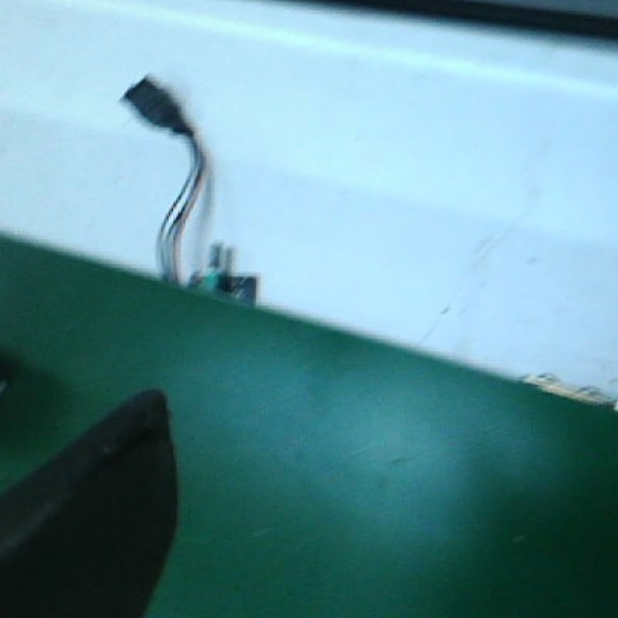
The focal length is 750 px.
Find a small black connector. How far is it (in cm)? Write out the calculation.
Position in the image: (155, 105)
Endpoints: (134, 85), (189, 136)
Span in the image = √((189 - 134)² + (136 - 85)²) = 75 px
Physical span ≈ 4.1 cm
Distance from the camera = focal length · physical span / span in the image = 750 · 4.1 / 75 = 41.0 cm
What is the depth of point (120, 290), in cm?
30.3
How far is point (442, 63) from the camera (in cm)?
37.0
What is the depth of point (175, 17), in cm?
40.9
